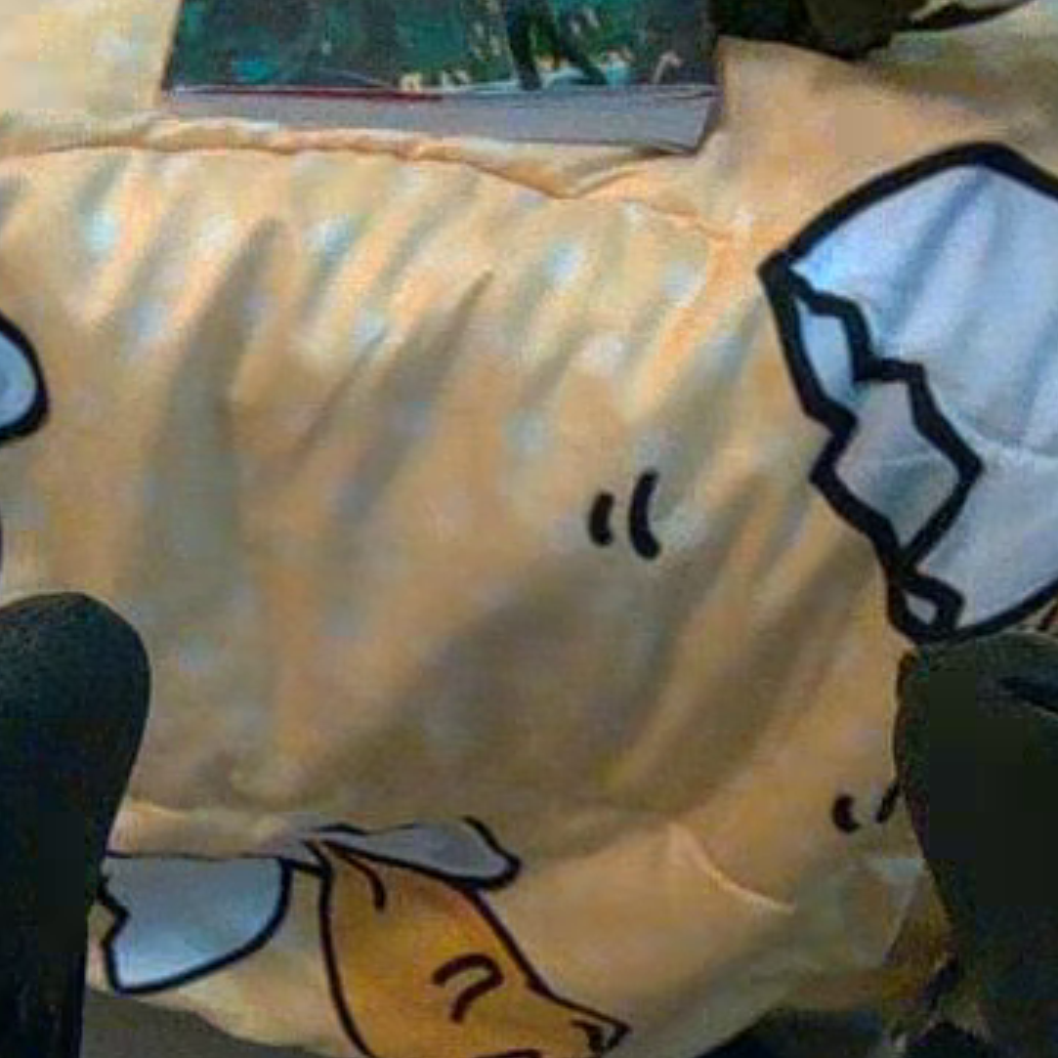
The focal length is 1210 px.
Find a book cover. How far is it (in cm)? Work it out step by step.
Position in the image: (449, 4)
Opposite edges: (183, 10), (704, 10)
Span in the image = 704 - 183 = 521 px
Actual span ≈ 13.7 cm
Distance = focal length · actual span / span in the image = 1210 · 13.7 / 521 = 31.8 cm
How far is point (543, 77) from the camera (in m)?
0.302
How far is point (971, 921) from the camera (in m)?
0.089
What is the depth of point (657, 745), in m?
0.363
